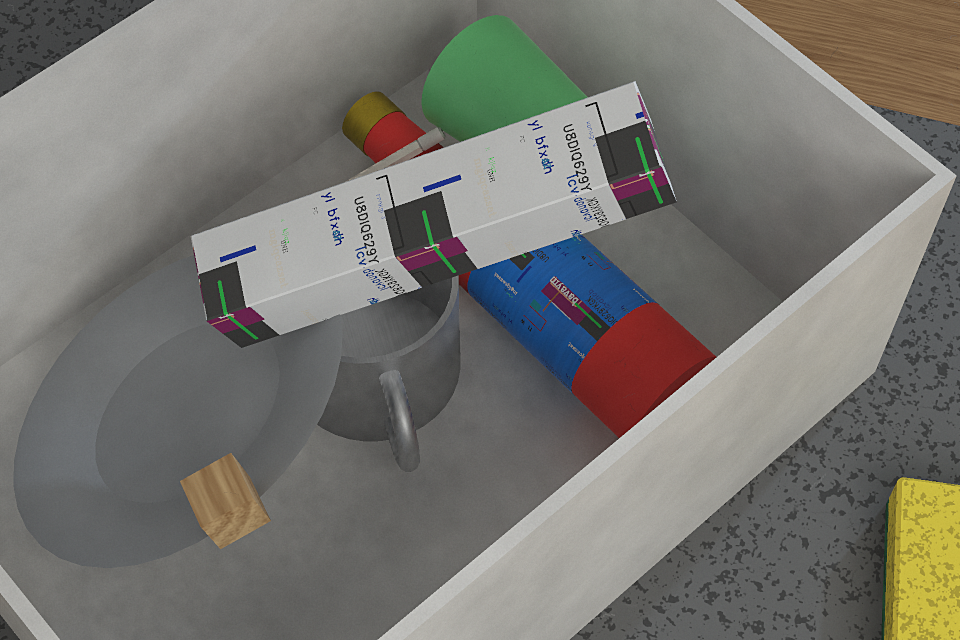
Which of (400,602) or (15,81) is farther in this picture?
(15,81)

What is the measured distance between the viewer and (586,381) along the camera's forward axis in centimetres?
79.9

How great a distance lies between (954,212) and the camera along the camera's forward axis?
2.955 feet

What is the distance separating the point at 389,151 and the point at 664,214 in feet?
0.492

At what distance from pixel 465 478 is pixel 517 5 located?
0.848 feet

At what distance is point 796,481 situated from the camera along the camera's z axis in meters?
0.821

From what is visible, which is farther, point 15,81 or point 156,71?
point 15,81

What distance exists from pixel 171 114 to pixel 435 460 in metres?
0.209

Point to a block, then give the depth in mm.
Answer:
[225, 501], 673 mm

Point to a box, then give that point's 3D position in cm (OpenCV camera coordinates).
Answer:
[433,217], at (-1.9, -4.3, 70.3)

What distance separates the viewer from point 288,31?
83.0 cm

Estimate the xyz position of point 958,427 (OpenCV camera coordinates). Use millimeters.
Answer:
(236, 53, 836)

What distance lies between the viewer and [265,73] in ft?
2.756

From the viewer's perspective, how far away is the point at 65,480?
763 millimetres

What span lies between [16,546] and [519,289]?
26.8cm

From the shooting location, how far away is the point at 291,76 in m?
0.858

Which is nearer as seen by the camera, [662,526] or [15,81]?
[662,526]

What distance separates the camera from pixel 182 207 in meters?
0.868

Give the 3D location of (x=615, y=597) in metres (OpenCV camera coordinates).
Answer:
(0.063, 0.129, 0.788)
